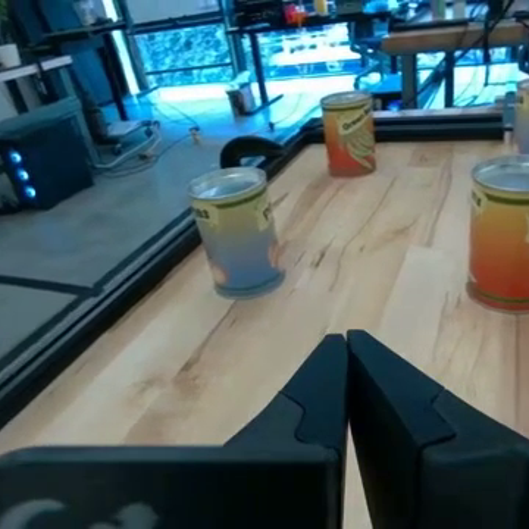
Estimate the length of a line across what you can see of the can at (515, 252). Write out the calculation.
True span ≈ 11.3 cm
Edge pixels: (510, 310), (525, 155)
Span in pixels = sqrt((525 - 510)^2 + (310 - 155)^2) = 156 px
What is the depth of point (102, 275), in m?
2.20
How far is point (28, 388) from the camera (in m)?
0.34
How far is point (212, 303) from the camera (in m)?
0.42
